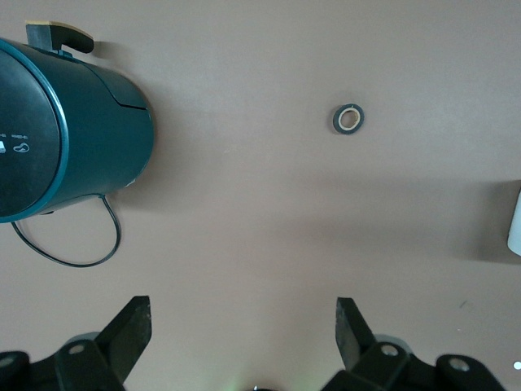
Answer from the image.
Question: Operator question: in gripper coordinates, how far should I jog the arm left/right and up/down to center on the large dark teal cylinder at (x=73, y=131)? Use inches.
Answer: 8.4 in left, 4.9 in up.

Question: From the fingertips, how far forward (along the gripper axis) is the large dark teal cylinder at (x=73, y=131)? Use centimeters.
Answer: 21.7 cm.

